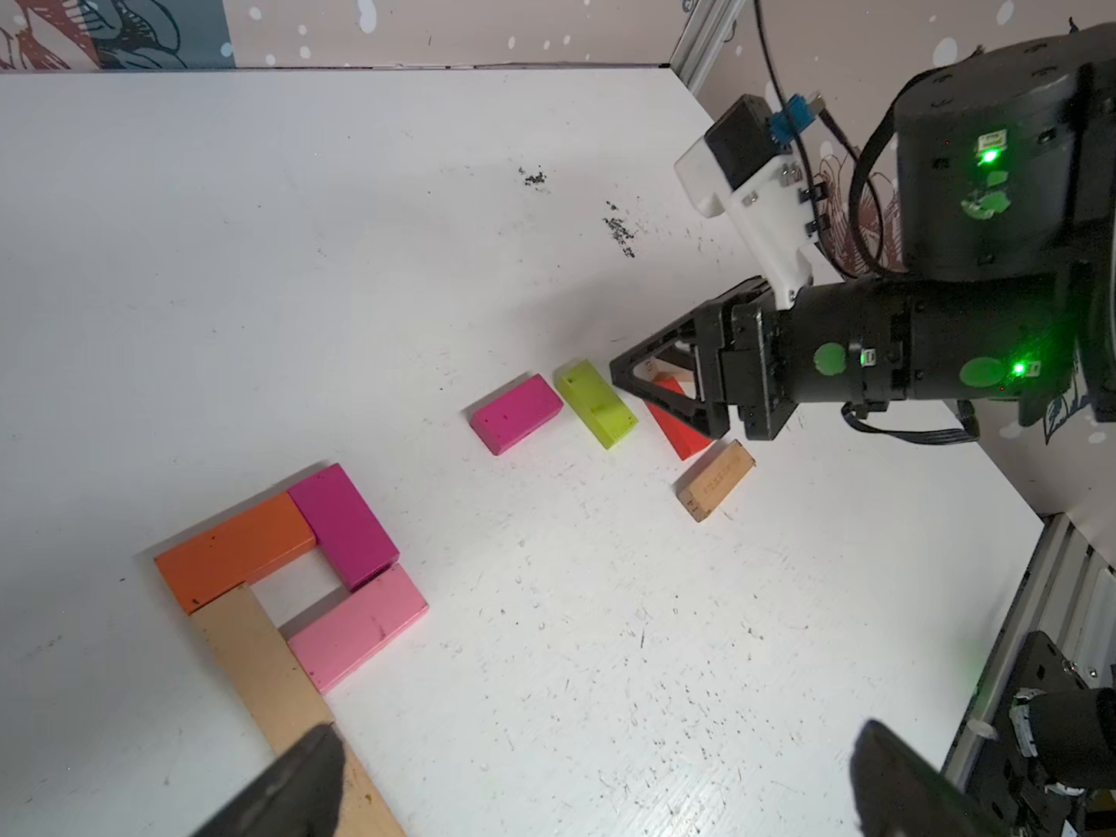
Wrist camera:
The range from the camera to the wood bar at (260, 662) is 0.24 m.
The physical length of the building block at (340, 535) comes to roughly 0.06 m.
